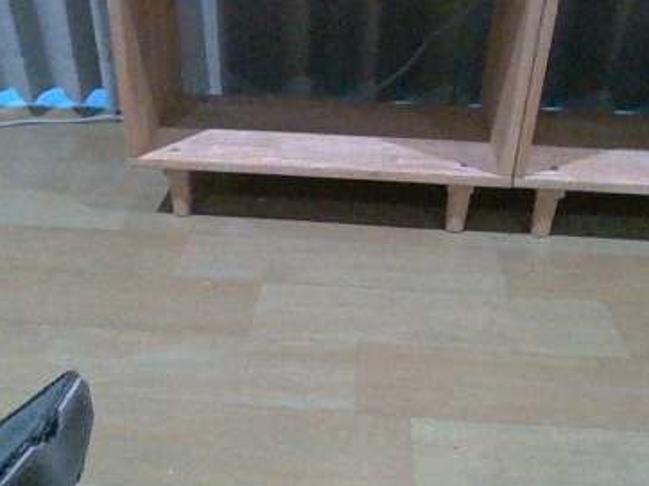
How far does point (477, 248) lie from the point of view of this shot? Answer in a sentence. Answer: I'd say 1.143 meters.
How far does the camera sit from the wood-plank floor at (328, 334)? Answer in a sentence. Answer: I'd say 0.955 meters.
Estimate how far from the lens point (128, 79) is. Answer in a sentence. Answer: The camera is 1.092 meters from point (128, 79).
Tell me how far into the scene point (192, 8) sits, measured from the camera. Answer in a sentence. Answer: The depth is 1.327 meters.
